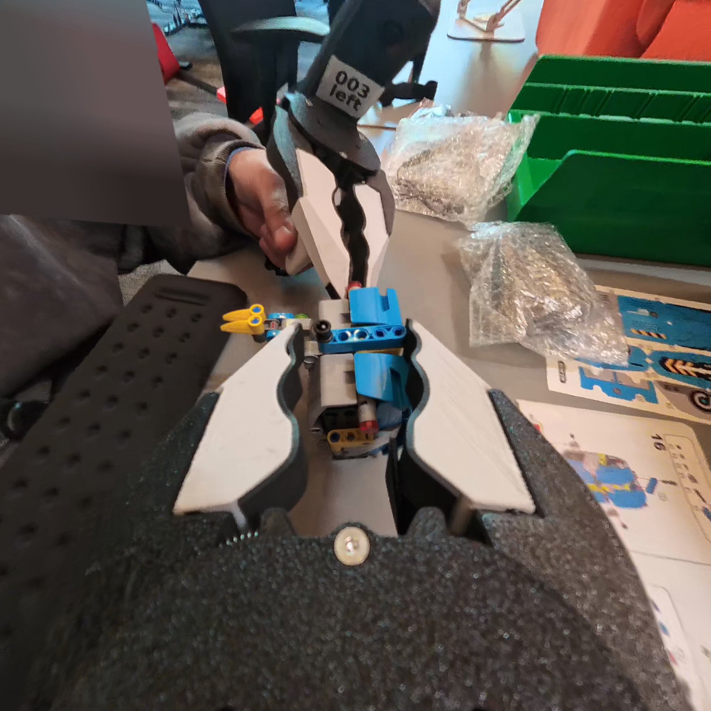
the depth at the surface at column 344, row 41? ~174 mm
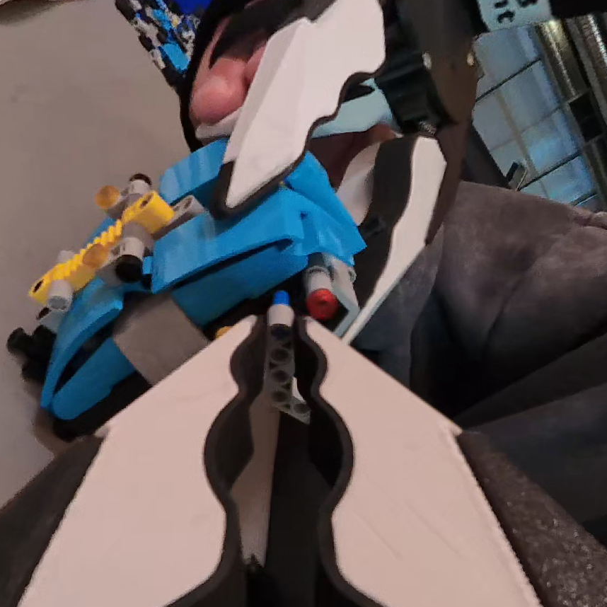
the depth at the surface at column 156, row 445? ~89 mm
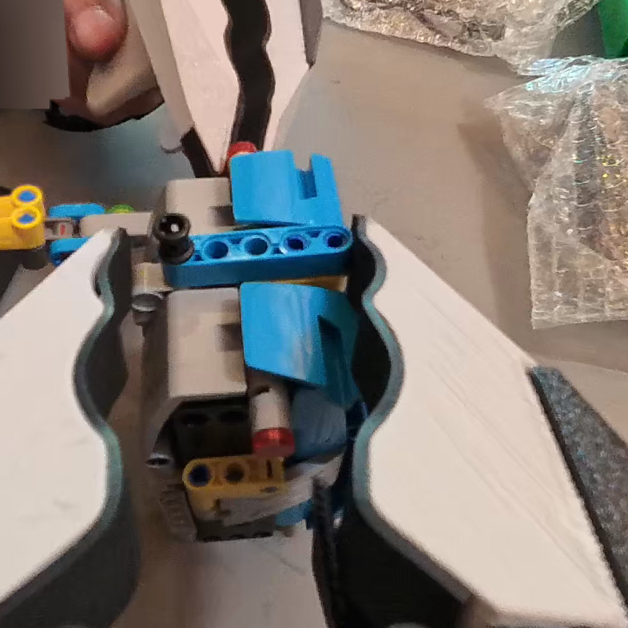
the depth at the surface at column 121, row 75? ~188 mm
